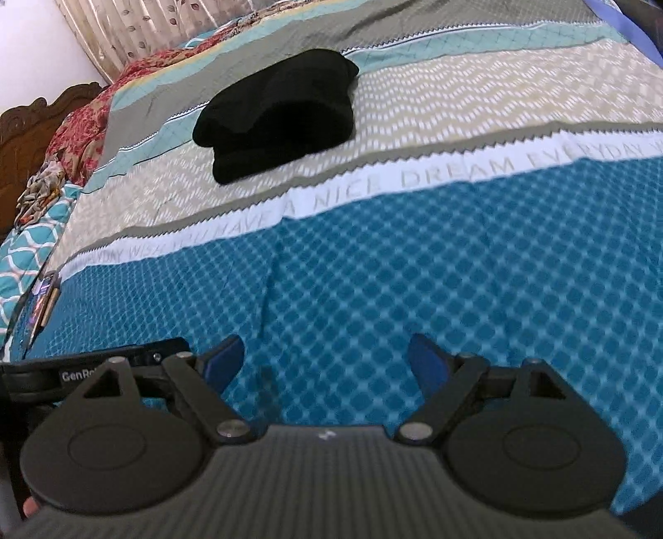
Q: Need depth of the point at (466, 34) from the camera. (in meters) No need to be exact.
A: The z-distance from the camera to the point at (466, 34) is 0.33 meters.
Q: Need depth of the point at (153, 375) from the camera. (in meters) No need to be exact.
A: The z-distance from the camera to the point at (153, 375) is 0.08 meters.
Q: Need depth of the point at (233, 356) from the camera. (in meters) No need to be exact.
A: The z-distance from the camera to the point at (233, 356) is 0.12 meters.
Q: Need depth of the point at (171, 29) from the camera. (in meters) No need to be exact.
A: The z-distance from the camera to the point at (171, 29) is 0.86 meters.
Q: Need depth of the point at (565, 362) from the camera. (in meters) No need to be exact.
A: The z-distance from the camera to the point at (565, 362) is 0.10 meters.
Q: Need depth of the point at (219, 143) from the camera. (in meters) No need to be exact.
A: The z-distance from the camera to the point at (219, 143) is 0.29 meters.
